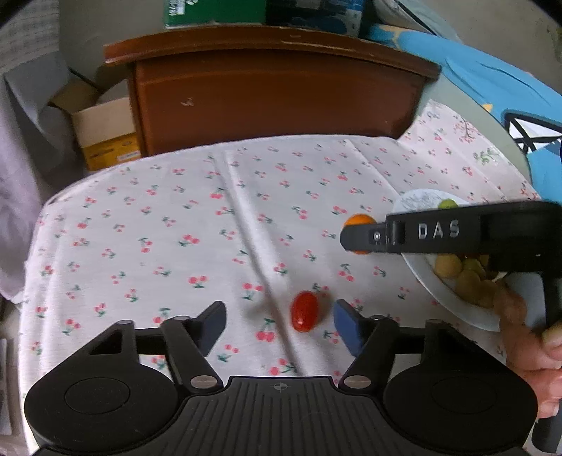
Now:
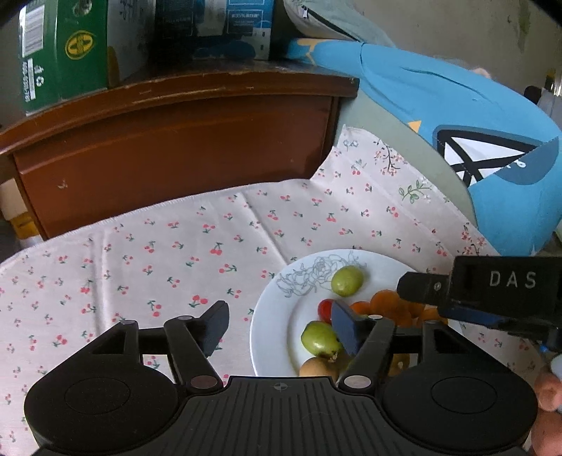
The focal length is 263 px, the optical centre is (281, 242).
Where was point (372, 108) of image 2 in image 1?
[452, 90]
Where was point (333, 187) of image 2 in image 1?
[417, 148]
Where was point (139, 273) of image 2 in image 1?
[276, 185]
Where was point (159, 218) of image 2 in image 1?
[282, 147]
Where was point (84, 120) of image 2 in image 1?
[235, 44]
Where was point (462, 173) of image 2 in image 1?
[522, 144]
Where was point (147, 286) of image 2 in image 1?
[289, 195]
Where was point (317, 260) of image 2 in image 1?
[423, 194]
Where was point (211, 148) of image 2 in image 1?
[331, 97]
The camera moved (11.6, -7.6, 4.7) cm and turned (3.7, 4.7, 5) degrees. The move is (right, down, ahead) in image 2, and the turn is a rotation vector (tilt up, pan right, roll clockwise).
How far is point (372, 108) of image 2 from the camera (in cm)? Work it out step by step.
In image 1: (452, 90)
Lens distortion: too large to triangulate
Estimated depth ≈ 30.8 cm
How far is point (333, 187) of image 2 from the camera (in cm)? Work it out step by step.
In image 1: (417, 148)
Lens distortion: too large to triangulate
Estimated depth ≈ 38.4 cm
